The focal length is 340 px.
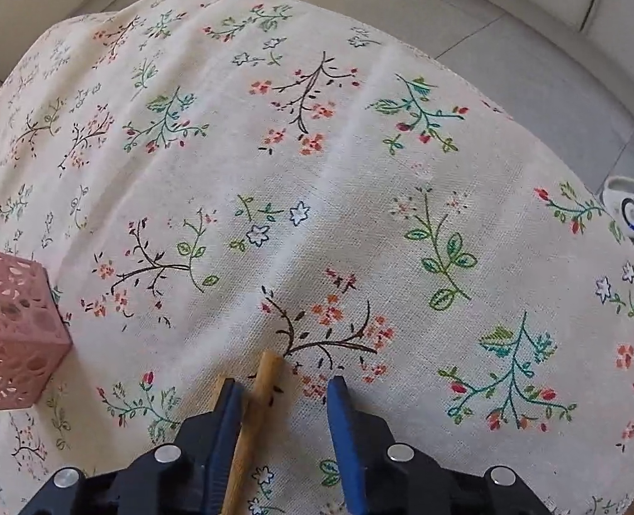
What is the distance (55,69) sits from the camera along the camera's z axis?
21.0 cm

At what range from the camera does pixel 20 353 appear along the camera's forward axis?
0.118 metres

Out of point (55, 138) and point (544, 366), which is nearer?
point (544, 366)

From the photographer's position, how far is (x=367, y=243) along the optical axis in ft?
0.418

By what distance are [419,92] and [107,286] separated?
0.572 feet

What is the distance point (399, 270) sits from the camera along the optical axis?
0.405ft

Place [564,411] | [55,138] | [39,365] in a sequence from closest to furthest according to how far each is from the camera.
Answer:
[564,411], [39,365], [55,138]

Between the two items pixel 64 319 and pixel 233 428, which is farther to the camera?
pixel 64 319

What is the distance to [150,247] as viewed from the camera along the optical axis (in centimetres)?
14.8

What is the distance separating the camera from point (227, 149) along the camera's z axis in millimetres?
150

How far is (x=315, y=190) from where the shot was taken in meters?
0.136

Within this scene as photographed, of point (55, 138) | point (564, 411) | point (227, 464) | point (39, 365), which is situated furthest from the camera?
point (55, 138)

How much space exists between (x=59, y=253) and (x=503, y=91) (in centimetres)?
55.2

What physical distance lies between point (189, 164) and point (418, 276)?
0.377 feet

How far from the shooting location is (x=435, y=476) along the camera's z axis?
0.066m

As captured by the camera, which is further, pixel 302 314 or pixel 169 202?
pixel 169 202

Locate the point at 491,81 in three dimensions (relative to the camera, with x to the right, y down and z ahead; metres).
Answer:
(0.262, -0.270, 0.418)

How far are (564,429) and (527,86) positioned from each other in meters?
0.507

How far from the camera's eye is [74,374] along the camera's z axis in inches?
5.65

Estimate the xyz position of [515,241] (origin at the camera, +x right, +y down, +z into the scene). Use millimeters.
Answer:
(75, -9, 115)

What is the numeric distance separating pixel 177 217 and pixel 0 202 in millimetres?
206

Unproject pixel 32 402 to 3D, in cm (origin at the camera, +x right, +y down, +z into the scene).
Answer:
(-17.6, 8.4, 14.4)

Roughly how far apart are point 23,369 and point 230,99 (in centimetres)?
17.9
